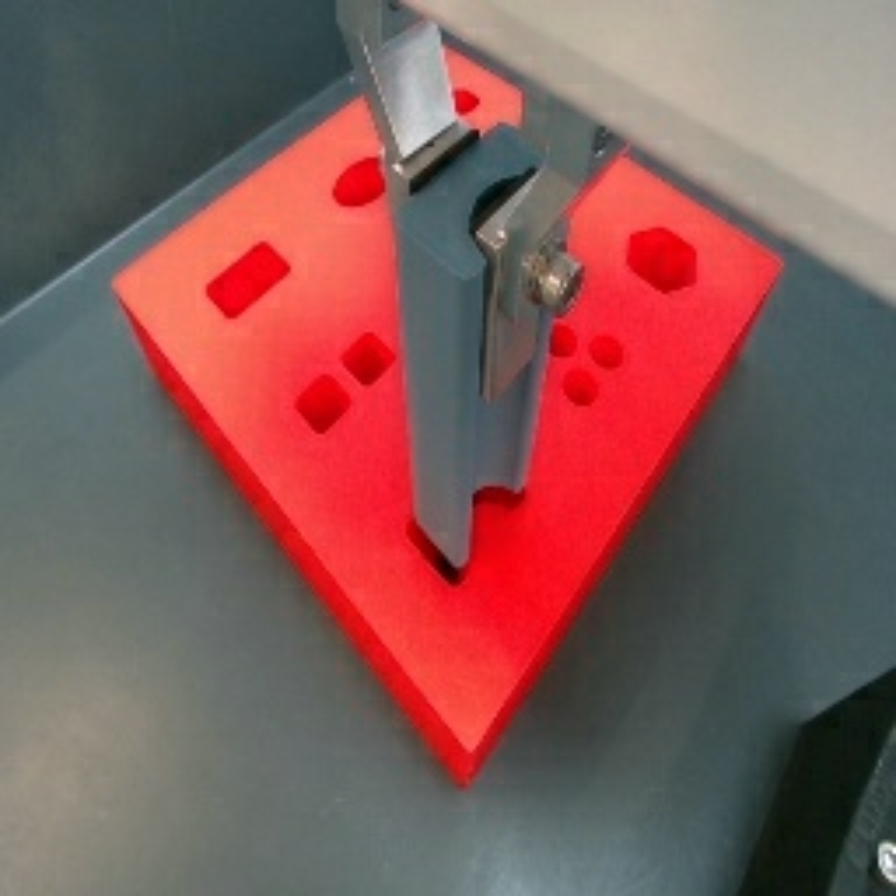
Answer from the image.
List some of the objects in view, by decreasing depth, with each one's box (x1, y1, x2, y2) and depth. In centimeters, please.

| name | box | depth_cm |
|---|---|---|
| red block with holes | [116, 105, 780, 784] | 24.1 |
| black plastic part | [738, 668, 896, 896] | 16.1 |

